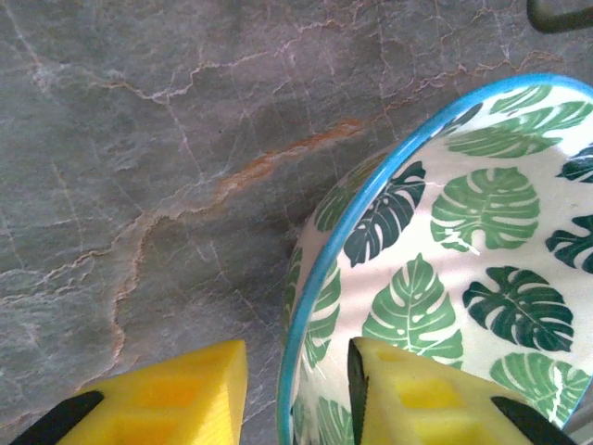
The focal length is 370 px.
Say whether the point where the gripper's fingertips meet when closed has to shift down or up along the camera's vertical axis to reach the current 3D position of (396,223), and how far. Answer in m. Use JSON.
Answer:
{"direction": "up", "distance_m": 0.035}

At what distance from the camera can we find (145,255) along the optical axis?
0.10m

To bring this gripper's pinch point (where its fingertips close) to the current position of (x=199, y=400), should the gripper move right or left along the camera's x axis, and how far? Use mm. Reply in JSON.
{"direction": "left", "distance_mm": 17}

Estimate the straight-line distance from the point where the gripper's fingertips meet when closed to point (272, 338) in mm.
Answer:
35

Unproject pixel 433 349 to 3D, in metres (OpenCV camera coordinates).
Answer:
(0.054, 0.049, 0.140)

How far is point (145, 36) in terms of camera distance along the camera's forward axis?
90 mm

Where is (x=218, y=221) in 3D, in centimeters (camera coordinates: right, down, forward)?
(-2.2, -0.1, 10.9)

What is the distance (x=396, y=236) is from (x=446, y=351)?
0.05 meters

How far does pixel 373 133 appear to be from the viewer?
12.5 centimetres

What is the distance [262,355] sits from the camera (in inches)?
4.99

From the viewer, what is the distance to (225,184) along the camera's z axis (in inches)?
4.21

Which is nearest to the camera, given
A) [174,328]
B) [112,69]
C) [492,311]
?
[112,69]

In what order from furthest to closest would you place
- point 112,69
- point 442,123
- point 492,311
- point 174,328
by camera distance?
point 492,311, point 174,328, point 112,69, point 442,123

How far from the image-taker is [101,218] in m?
0.10

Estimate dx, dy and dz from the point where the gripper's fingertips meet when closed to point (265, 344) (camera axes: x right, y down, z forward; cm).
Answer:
(-1.0, 0.7, 3.3)

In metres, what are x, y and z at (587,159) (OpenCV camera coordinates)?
(0.081, -0.017, 0.099)

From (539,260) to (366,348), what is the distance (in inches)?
3.26

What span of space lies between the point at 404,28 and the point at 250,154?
2.69 inches

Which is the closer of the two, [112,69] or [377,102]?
[112,69]

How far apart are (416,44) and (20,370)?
0.15 metres

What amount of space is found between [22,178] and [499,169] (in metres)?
0.13

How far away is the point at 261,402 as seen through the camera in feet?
0.43

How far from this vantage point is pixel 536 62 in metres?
0.15

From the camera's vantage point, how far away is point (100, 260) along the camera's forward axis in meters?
0.10

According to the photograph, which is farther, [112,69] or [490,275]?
[490,275]

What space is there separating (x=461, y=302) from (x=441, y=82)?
84mm

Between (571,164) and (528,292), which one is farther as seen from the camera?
(528,292)
